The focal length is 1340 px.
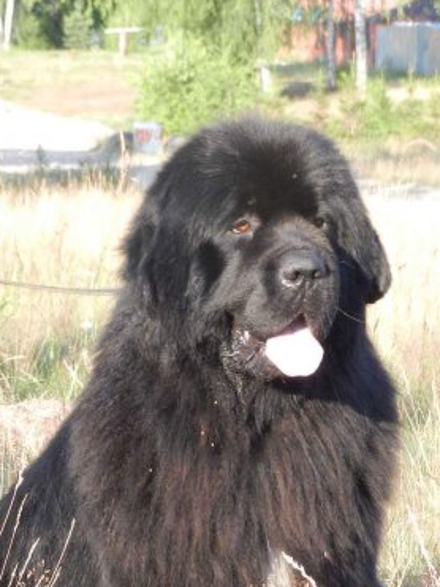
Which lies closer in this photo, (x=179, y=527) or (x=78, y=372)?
(x=179, y=527)

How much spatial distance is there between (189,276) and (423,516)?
6.09 ft

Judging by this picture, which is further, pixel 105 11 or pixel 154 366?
pixel 105 11

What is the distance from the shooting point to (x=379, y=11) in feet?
179

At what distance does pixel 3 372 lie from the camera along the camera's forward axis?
6.19m

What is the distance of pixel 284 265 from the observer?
297 centimetres

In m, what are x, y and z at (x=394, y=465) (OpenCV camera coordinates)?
(0.42, 0.42, 3.26)

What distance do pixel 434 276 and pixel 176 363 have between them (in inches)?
212

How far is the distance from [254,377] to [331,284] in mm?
287

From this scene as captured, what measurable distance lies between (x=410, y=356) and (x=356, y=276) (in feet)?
11.3

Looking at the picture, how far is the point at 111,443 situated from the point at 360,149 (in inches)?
1064

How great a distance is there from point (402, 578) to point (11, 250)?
499 centimetres

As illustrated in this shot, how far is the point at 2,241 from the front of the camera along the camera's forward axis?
868cm

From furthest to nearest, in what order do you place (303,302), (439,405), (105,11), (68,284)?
(105,11) → (68,284) → (439,405) → (303,302)

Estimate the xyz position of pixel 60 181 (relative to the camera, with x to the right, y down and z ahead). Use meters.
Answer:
(-1.80, -1.27, 15.22)

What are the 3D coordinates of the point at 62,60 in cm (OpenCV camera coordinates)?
(-693, -1022, 5912)

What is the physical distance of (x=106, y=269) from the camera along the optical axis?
299 inches

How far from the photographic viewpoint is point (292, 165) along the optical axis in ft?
10.5

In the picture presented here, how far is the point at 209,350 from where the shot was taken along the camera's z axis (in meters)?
3.09

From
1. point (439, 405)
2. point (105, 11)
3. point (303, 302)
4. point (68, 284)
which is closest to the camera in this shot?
point (303, 302)

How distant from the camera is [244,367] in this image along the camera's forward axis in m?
3.06

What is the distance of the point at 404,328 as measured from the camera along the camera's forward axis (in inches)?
278

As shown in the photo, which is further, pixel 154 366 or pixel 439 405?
pixel 439 405
